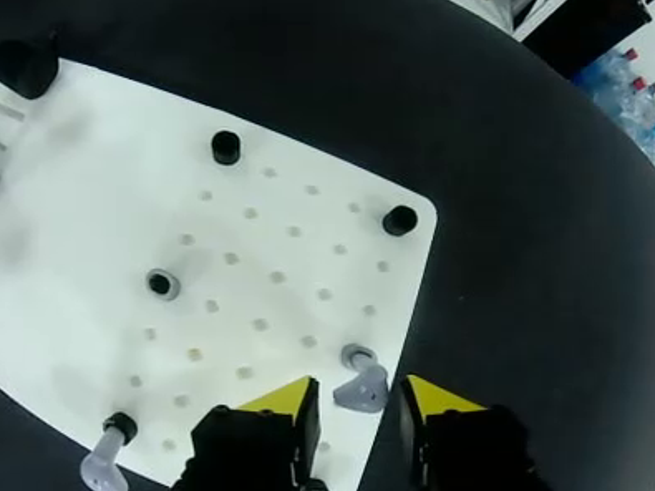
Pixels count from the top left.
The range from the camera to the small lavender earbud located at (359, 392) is 10.2 centimeters.
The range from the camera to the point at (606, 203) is 20.8 centimeters.
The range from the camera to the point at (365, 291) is 14.5 centimeters.
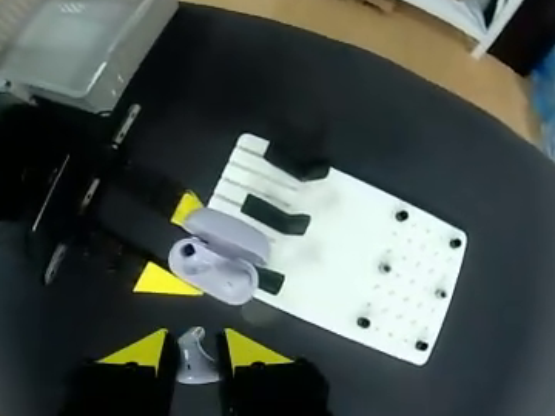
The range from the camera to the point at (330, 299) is 32.2 centimeters.
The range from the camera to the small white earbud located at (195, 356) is 9.4 centimeters.
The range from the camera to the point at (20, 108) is 12.0 centimeters.
